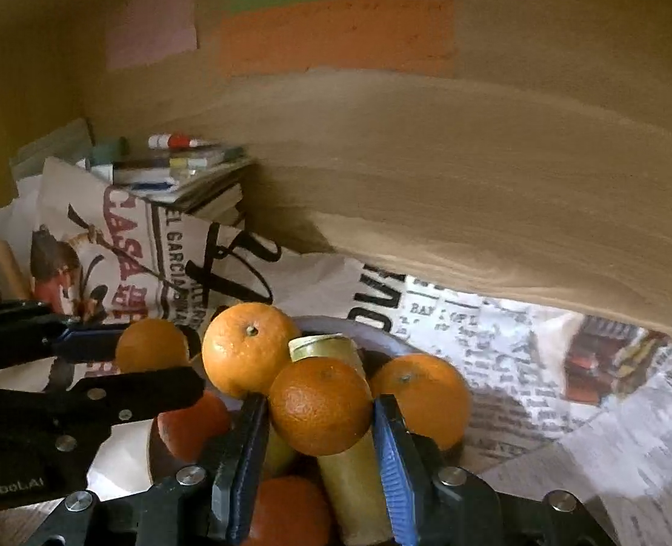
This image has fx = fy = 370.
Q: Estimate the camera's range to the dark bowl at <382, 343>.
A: Approximately 0.266 m
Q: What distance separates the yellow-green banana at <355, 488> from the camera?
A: Approximately 0.149 m
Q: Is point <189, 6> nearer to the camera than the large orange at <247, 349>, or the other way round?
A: The large orange at <247, 349>
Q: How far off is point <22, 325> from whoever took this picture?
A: Approximately 0.122 m
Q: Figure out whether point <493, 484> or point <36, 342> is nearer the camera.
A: Point <36, 342>
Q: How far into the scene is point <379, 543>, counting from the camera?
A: Approximately 0.148 m
